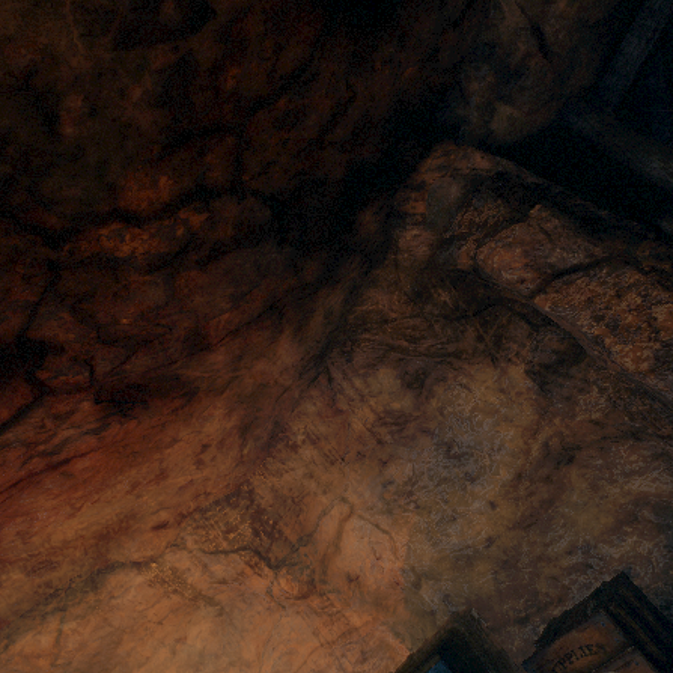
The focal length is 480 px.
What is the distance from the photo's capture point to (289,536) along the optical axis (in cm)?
794

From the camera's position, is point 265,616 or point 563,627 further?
point 265,616

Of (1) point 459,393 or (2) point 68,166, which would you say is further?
(1) point 459,393

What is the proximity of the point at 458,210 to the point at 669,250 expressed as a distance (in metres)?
1.97

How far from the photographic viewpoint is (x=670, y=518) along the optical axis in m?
5.41

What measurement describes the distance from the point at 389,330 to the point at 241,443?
2.55 meters

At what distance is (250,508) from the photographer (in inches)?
302

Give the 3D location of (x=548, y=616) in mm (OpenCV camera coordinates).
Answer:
(2678, 3477, 6486)

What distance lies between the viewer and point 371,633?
26.4ft

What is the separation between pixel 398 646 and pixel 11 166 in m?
7.98

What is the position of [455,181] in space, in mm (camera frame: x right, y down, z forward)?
(1269, -1663, 4964)

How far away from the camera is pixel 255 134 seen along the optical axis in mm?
3250

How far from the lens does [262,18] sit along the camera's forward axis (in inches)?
107

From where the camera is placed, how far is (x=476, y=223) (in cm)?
491

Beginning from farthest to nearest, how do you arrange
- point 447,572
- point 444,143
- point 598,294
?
point 447,572, point 444,143, point 598,294

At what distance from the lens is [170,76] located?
8.66ft

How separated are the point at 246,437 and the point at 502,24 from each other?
5.63 metres

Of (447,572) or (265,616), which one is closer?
(447,572)

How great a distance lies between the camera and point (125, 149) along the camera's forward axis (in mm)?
2785

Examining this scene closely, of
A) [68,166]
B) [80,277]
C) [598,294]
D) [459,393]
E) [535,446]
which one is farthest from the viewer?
[459,393]

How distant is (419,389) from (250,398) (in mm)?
2344

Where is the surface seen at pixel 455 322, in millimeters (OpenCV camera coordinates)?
(1451, -189, 5868)

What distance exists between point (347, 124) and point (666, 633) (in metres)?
4.97
